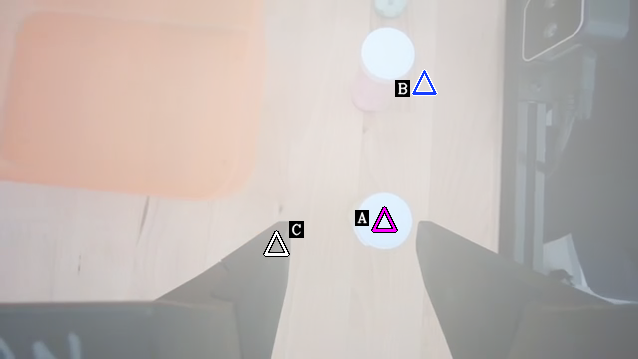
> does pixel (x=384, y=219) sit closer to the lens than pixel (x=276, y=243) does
no
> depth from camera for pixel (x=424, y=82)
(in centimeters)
22.2 centimeters
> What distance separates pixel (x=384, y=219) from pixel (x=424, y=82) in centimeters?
12.0 centimeters
